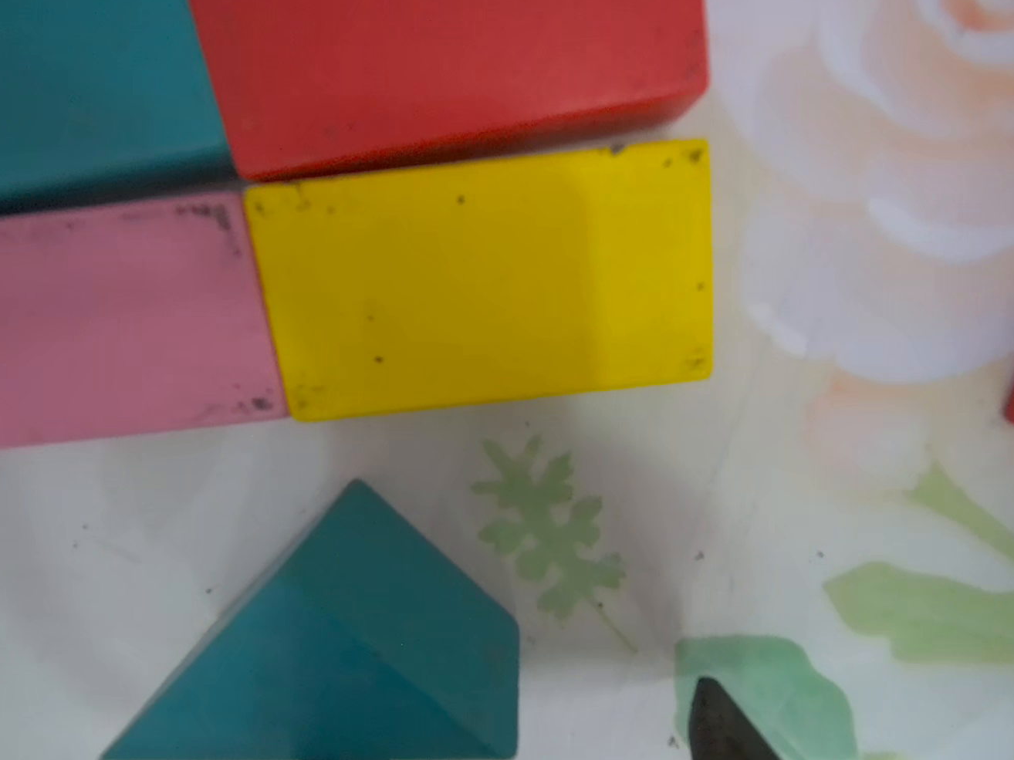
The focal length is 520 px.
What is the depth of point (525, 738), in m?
0.106
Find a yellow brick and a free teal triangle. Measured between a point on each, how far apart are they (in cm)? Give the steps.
Yellow brick: pixel (508, 278), depth ≈ 7.0 cm
Free teal triangle: pixel (363, 657), depth ≈ 6.8 cm
Difference in the image plane ≈ 5.0 cm
Depth difference = 7.0 - 6.8 = 0.2 cm
Straight-line distance = √(difference in the image plane² + depth difference²) = √(5.0² + 0.2²) = 5.0 cm
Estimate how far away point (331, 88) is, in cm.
6.3
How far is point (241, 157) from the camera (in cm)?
6.5
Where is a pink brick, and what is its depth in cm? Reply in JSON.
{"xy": [70, 323], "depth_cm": 6.9}
